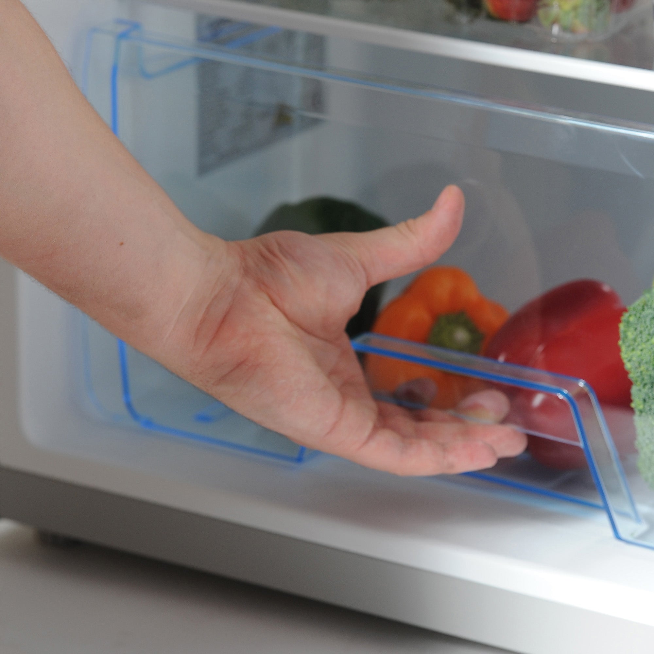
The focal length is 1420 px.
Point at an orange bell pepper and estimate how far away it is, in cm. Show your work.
Position in the image: (437, 325)
Endpoints: (389, 393), (473, 279)
Size in the image = sqrt((473 - 389)^2 + (393 - 279)^2) = 142 px
Real size: about 7.5 cm
Distance = focal length * real size / size in the image = 1420 * 7.5 / 142 = 75.0 cm
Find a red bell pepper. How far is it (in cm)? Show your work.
Position in the image: (566, 351)
Endpoints: (554, 466), (576, 280)
Size in the image = sqrt((576 - 554)^2 + (466 - 280)^2) = 187 px
Real size: about 9.1 cm
Distance = focal length * real size / size in the image = 1420 * 9.1 / 187 = 69.1 cm
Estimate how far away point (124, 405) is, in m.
0.788
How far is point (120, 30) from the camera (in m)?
0.734
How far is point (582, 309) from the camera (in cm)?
68.7
